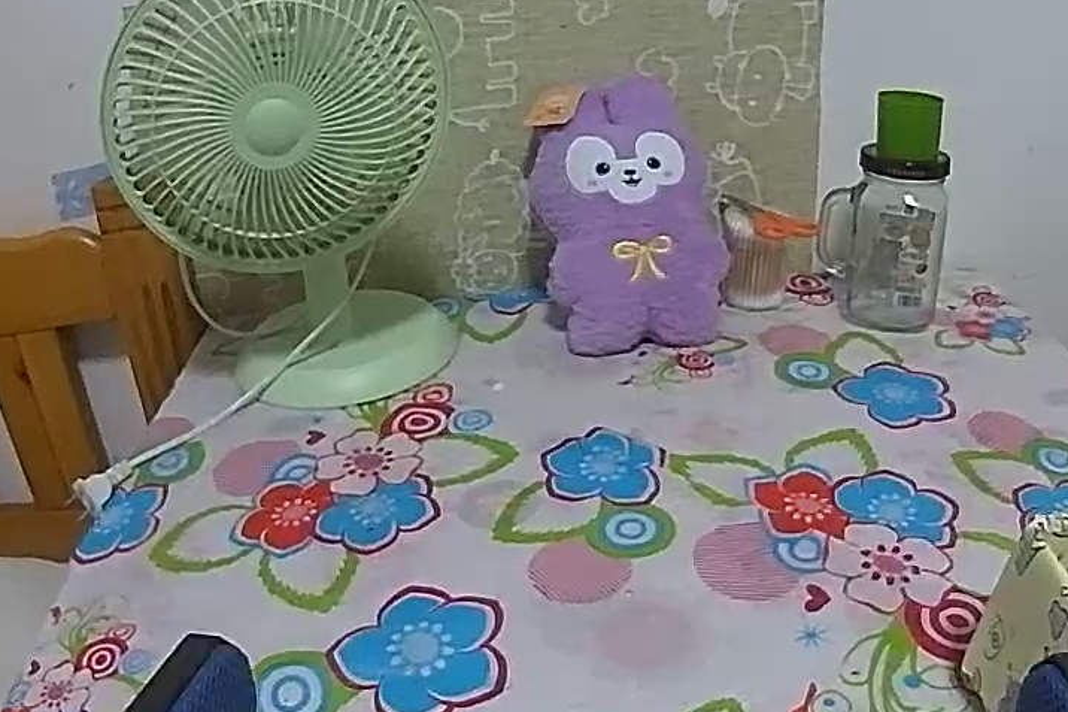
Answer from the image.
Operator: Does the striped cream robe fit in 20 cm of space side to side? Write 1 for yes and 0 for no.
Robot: I can't tell, because I don't see any striped cream robe.
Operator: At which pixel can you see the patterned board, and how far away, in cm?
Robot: (736, 42), 75 cm
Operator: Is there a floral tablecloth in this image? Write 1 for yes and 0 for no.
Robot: 1
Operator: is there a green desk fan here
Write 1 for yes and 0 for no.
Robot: 1
